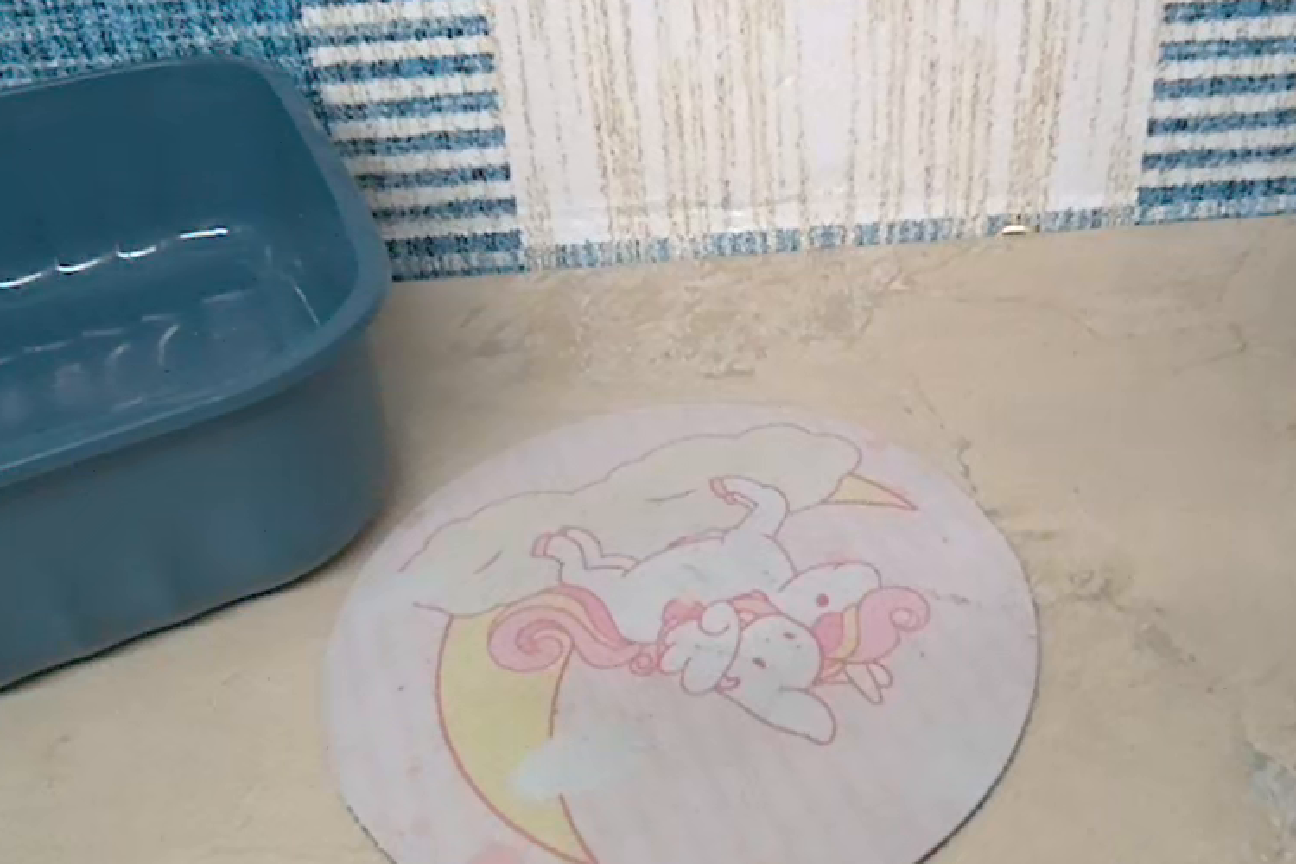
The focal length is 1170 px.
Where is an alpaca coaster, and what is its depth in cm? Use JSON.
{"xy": [683, 643], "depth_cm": 30.0}
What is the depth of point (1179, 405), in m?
0.37
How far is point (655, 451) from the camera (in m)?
0.36
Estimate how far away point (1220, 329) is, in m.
0.40
